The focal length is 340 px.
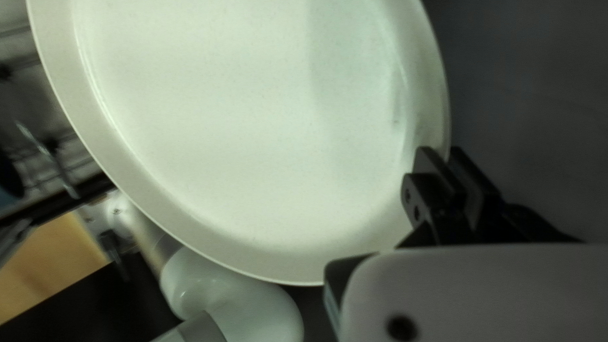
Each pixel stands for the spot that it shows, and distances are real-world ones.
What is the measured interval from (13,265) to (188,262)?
0.260 m

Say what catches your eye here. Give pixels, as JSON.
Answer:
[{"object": "plate", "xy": [253, 126]}]

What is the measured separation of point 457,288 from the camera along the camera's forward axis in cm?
7.3

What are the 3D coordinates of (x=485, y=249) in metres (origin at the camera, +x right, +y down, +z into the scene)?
(0.044, 0.019, 0.083)

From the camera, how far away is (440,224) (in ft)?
0.364

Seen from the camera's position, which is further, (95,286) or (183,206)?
(95,286)

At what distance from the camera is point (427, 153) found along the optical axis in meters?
0.147

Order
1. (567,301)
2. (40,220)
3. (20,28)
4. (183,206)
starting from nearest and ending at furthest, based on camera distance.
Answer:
1. (567,301)
2. (183,206)
3. (20,28)
4. (40,220)

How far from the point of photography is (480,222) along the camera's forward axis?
4.80 inches

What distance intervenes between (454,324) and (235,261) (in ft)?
0.612

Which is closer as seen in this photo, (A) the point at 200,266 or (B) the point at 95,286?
(A) the point at 200,266

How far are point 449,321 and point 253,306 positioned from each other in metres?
0.263

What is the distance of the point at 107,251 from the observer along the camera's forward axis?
0.503 meters

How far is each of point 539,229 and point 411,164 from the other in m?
0.067

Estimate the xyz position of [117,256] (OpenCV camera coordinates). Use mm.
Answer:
(-275, 130, 510)

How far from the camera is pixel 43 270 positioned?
0.459 m

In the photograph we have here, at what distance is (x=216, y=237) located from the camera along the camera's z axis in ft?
0.808

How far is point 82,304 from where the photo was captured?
500 mm
